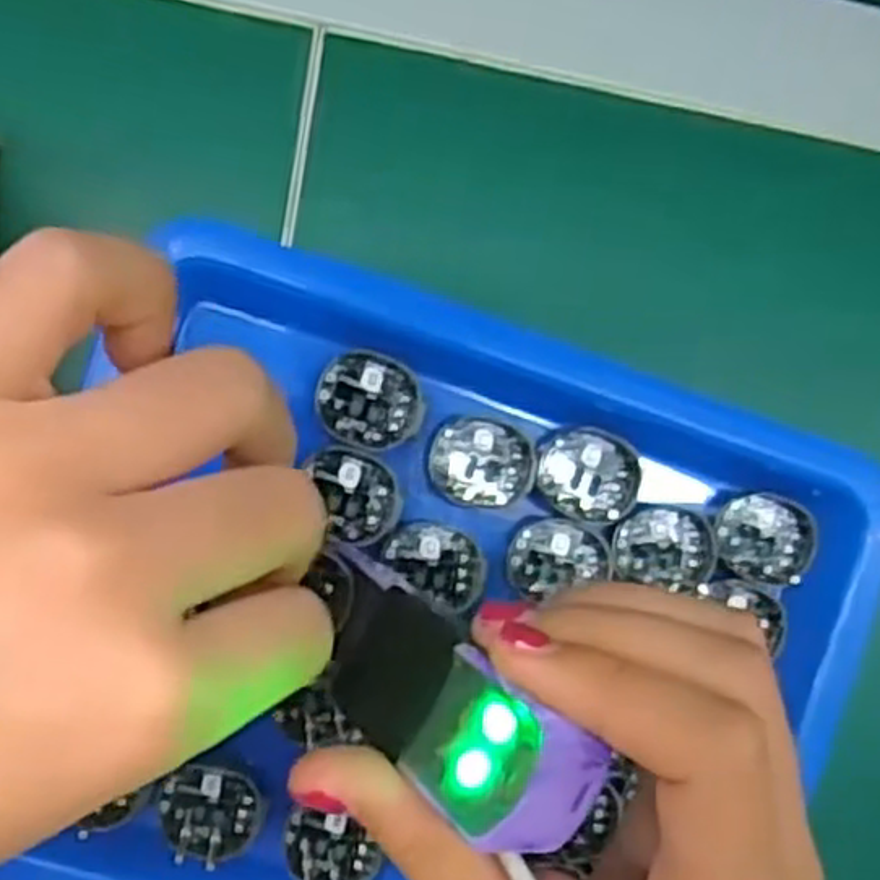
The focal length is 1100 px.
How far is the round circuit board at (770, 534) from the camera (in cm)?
31.0
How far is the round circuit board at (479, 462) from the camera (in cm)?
30.0
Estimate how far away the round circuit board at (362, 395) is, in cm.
29.5
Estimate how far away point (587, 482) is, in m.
0.302
